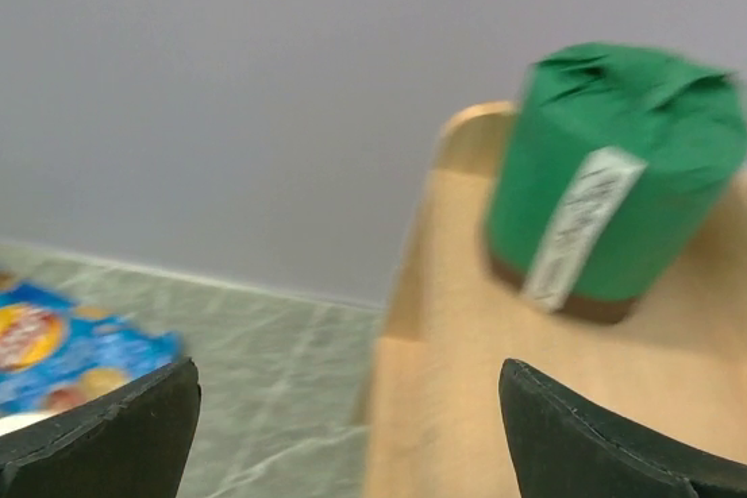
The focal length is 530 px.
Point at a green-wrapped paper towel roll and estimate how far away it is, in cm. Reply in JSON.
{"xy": [631, 139], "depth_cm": 23.0}
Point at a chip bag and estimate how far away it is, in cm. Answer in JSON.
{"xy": [19, 346], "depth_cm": 65.4}
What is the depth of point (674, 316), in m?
0.322
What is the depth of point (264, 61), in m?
0.540
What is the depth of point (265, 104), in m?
0.580
